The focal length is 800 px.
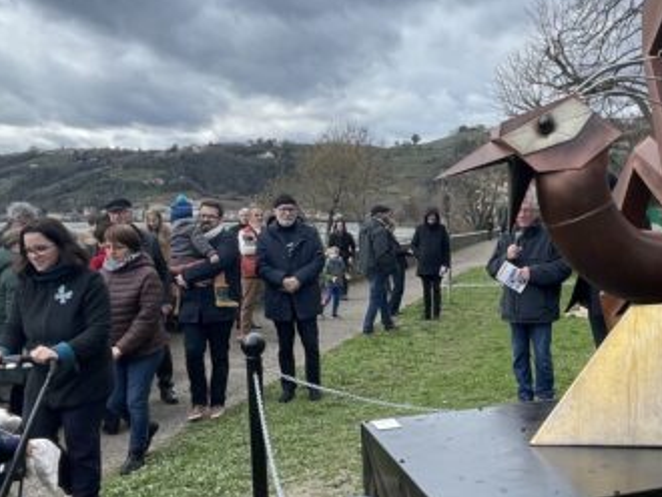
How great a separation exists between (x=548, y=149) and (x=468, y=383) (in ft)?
18.7

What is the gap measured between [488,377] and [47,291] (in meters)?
5.06

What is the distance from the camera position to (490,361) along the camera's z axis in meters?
9.73

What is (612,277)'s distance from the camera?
11.2 feet

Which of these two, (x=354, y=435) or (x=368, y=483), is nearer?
(x=368, y=483)

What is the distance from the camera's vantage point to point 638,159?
15.6 feet

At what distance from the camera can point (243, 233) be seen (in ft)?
29.1

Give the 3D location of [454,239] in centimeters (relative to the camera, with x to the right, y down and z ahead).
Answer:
(478, -34, 3049)

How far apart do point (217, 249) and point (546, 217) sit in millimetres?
5075

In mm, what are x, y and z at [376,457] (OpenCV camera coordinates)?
(221, 1023, 3834)

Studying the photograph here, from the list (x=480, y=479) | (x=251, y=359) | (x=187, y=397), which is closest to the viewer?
(x=480, y=479)

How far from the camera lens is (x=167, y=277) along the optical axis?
859 centimetres

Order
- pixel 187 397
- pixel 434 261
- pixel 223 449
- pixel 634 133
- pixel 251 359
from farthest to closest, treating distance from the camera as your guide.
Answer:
pixel 634 133 > pixel 434 261 > pixel 187 397 > pixel 223 449 > pixel 251 359

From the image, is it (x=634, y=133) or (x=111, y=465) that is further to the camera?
(x=634, y=133)

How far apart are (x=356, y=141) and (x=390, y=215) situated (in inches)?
1080

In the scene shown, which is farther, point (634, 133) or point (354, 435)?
point (634, 133)

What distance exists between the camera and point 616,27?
57.5 ft

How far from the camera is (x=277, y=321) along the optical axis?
8123 mm

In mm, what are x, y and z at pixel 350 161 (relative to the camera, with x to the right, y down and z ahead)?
(1024, -4013, 38145)

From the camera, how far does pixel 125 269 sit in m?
6.53

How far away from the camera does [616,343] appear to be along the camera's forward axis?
367 cm

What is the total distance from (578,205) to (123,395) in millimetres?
5209

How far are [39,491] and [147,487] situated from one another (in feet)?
2.41
